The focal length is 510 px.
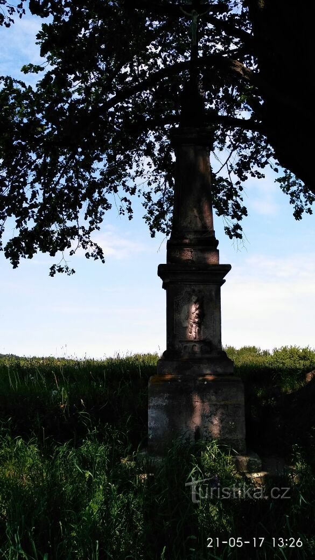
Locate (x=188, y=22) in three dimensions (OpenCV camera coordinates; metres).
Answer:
(0.66, -5.51, 10.90)

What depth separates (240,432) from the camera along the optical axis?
6598mm

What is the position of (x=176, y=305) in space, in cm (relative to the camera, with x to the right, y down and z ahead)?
(26, 34, 695)

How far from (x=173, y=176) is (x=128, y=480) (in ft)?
29.4

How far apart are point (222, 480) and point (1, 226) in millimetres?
7026

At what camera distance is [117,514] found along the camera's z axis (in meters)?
4.16

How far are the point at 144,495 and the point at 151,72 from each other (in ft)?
30.1

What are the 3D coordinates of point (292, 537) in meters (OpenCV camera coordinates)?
(1.05, 1.99, 3.94)

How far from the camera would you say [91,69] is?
873cm

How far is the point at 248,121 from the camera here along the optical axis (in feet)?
34.3

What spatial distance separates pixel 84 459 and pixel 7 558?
2.10 metres

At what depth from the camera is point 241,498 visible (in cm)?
454

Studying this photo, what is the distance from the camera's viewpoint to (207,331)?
691cm

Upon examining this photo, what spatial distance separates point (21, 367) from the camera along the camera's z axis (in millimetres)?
12375

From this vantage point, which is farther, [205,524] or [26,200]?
[26,200]

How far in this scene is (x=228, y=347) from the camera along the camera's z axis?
1770 cm

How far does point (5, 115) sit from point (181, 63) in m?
3.23

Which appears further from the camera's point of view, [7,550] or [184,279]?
[184,279]

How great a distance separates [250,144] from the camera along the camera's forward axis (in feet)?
41.1

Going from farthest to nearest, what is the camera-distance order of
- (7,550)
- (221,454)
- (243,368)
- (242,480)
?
1. (243,368)
2. (221,454)
3. (242,480)
4. (7,550)

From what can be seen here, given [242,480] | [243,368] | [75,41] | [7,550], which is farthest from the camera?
[243,368]

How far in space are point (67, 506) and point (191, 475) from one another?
4.37 feet

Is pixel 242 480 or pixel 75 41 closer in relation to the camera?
pixel 242 480
